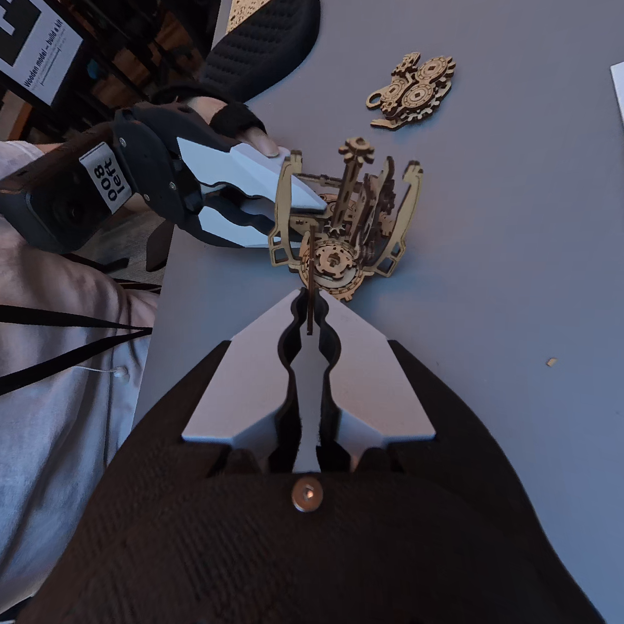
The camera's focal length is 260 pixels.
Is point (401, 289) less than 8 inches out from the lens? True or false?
true
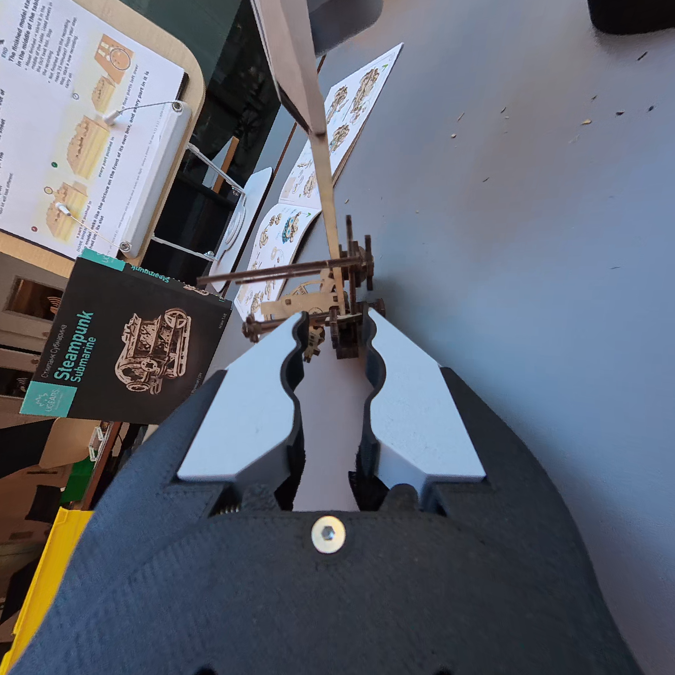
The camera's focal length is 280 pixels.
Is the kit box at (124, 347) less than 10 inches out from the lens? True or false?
false
